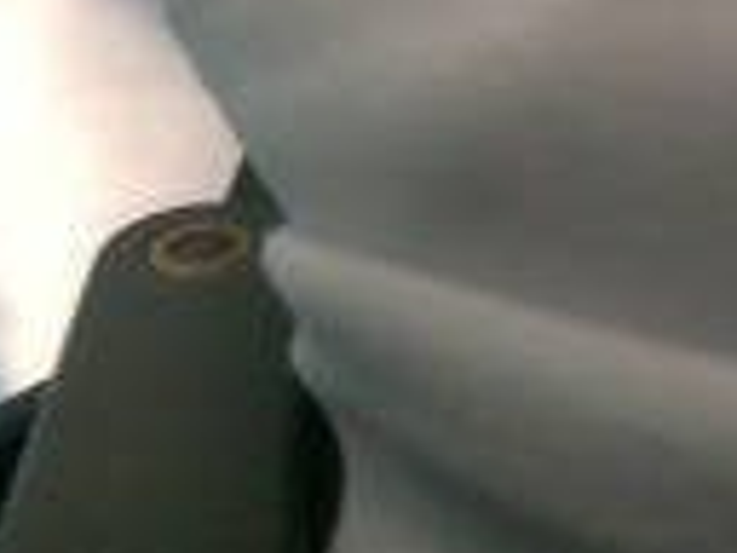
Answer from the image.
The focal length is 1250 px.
Guess how far the point at 354,411 is from the lens. [cm] Format: JSON
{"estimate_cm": 7.2}
camera to the point at 313,434 distance pls
[cm] Format: JSON
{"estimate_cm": 7.1}
What's the as-the-crow-flies distance from the point at 54,463 to the point at 313,434 (cm)? Format: JSON
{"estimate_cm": 1.3}
If you measured straight from the point at 187,290 to the point at 354,411 with a ruler, what would you get (cm)? Format: JSON
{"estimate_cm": 1.6}
Give me the direct distance from the point at 428,532 to the point at 342,400. [cm] Format: JSON
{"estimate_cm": 1.0}
What distance is the point at 54,463 from the camera at (cm)? Format: JSON
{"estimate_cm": 6.8}
At what distance from the camera does the point at 342,400 appear (cm)? Format: JSON
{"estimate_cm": 7.3}
Camera distance of the point at 187,290 (cm)? Format: JSON
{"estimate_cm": 8.2}
